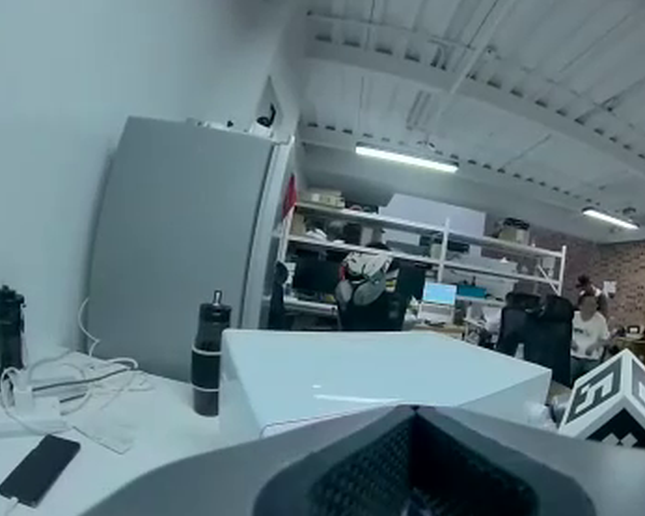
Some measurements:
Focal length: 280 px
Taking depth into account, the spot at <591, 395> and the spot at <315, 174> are 4215 millimeters apart.
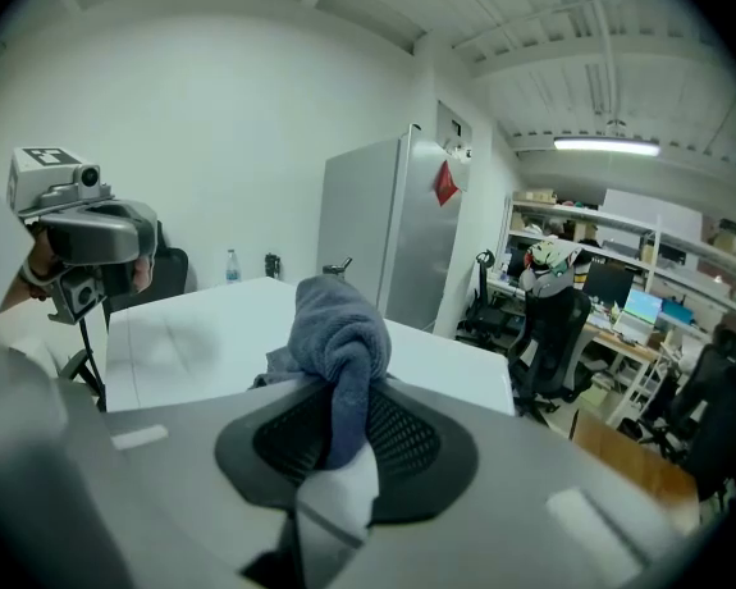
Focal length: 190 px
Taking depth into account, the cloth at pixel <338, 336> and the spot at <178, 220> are 1146 millimeters apart.
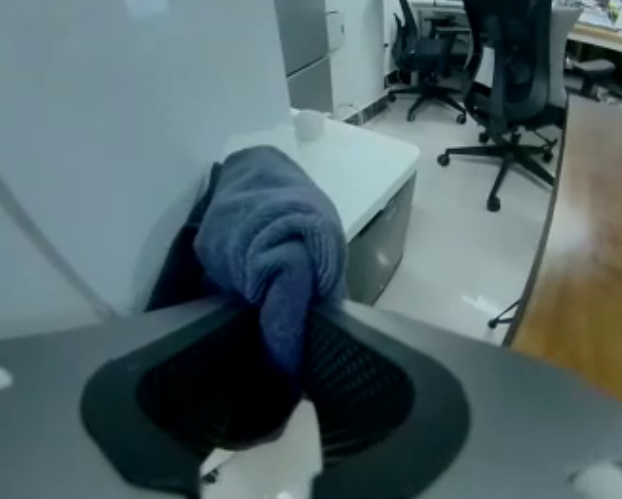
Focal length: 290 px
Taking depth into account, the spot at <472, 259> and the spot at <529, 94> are 671 millimeters apart.
